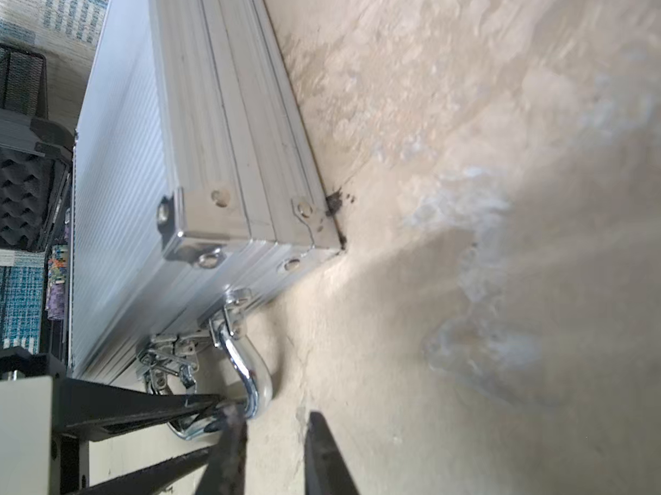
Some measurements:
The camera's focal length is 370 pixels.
[request] The surface at <621, 57> further away than the surface at <1, 335>?
[reply] No
[request] is the surface at <239, 280> further away than 0.072m from cam
[reply] Yes
[request] So how much further back is the surface at <417, 11> than the surface at <610, 351>, then (m)?
[reply] 0.04m
[request] Between the surface at <398, 56> and the surface at <313, 41>, which is further from where the shot was taken?
[reply] The surface at <313, 41>
[request] How long would a straight line from the surface at <1, 335> to the surface at <313, 41> be (m)?
[reply] 0.84m
